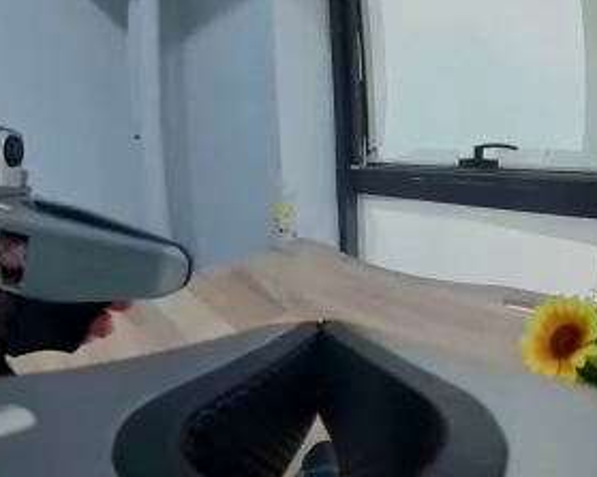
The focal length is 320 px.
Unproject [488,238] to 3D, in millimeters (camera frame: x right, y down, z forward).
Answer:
(543, 19, 847)

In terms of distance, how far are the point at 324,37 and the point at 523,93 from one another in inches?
25.56

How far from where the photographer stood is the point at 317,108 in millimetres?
972

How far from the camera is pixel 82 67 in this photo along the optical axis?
1.313 metres

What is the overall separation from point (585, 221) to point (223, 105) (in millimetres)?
1196

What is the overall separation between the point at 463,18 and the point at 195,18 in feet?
3.573

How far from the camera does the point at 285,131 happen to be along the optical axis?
0.909 meters

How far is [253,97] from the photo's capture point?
37.52 inches

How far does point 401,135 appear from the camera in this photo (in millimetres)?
993

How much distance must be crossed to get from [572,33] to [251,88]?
36.87 inches

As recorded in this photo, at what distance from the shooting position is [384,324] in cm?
54.8

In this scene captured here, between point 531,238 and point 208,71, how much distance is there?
4.156 ft

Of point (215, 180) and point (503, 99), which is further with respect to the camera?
point (215, 180)

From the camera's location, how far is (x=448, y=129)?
86.5 cm

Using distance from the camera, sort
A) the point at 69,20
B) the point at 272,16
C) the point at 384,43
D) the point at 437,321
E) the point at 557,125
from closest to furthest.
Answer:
the point at 437,321 → the point at 557,125 → the point at 272,16 → the point at 384,43 → the point at 69,20

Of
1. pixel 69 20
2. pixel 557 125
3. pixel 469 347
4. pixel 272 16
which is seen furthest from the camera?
pixel 69 20

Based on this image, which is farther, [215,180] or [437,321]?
[215,180]

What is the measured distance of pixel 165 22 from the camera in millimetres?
1274

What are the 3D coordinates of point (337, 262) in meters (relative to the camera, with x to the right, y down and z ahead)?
(0.096, 0.061, 0.815)

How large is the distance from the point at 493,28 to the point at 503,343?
2.558 feet

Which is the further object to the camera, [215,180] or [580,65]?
[215,180]

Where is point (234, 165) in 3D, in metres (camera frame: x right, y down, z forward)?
(-0.234, -0.256, 1.132)

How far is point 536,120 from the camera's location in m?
0.673
